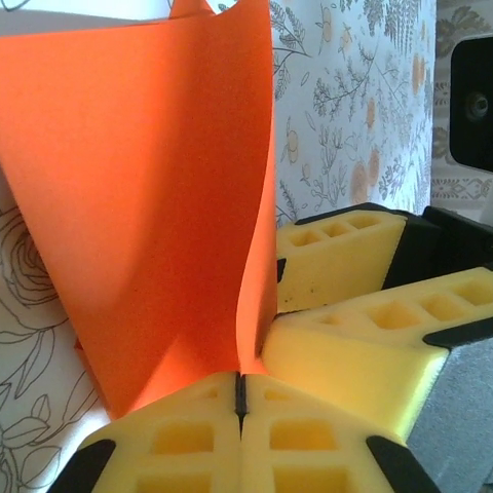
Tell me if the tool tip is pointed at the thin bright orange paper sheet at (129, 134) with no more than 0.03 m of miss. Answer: Nope
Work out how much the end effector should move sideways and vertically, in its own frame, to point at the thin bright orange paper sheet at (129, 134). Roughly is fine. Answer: 0.02 m to the left; 0.06 m up
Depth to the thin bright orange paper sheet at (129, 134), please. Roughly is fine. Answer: 0.09 m
